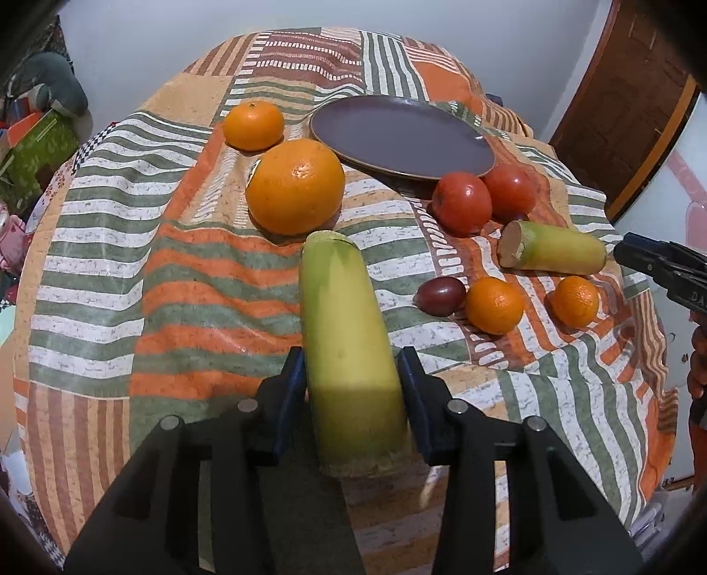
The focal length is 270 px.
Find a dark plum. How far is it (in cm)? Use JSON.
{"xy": [440, 296], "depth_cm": 13.9}
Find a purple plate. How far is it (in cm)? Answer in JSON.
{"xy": [402, 137], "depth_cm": 24.9}
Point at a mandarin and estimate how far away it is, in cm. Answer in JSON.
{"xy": [252, 125], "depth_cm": 21.7}
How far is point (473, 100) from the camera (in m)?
0.366
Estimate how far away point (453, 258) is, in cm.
16.3
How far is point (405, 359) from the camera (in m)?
0.104
